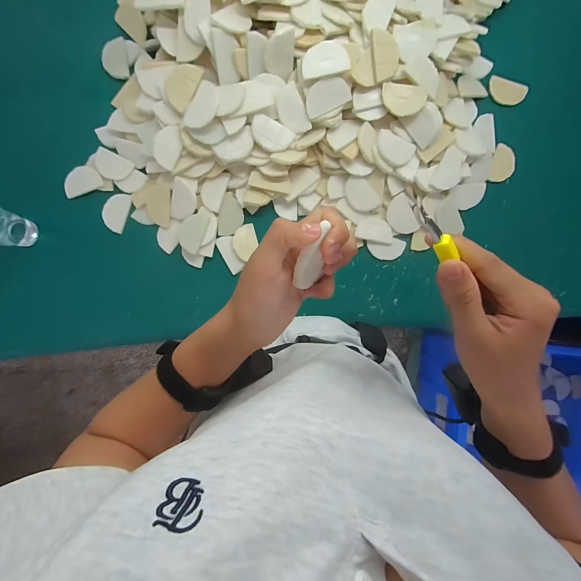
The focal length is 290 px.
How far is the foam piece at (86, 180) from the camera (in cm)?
50.3
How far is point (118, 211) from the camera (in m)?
0.50
